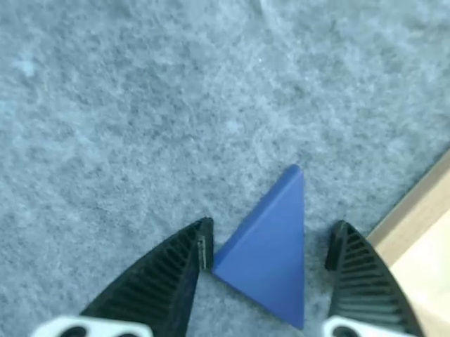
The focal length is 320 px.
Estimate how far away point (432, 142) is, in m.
0.109
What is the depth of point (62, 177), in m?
0.125
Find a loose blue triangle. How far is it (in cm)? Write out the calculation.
Location: (271, 249)
Opposite edges: (222, 246), (303, 246)
Apparent size = 303 - 222 = 81 px
True size: about 3.0 cm
Depth = focal length * true size / apparent size = 320 * 3.0 / 81 = 11.9 cm
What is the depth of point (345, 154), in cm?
11.2
